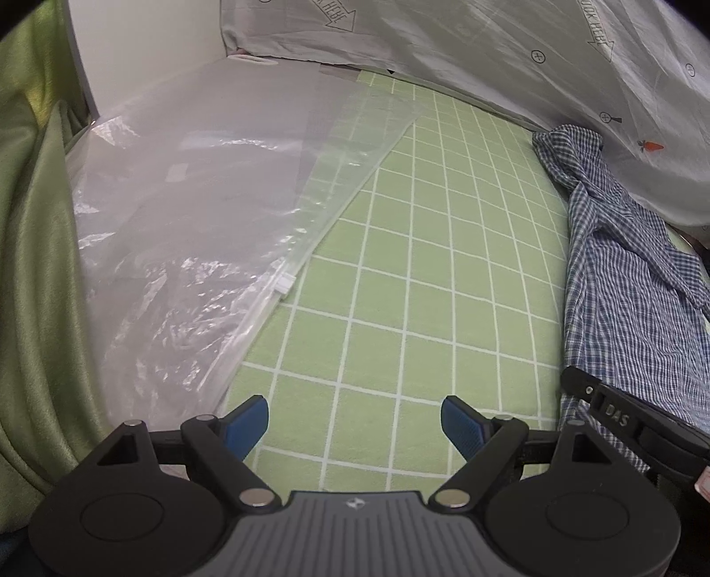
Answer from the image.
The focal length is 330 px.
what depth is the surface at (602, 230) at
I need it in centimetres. I'd say 35.1 centimetres.
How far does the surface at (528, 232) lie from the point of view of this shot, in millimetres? I'd estimate 325 millimetres.
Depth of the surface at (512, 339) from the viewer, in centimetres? Roughly 24.7 centimetres.
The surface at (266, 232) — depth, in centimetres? 24.8 centimetres from the camera.
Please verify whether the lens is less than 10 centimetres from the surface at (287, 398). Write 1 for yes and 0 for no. 0
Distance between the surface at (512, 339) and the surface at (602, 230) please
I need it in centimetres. Somewhere around 28.0 centimetres.
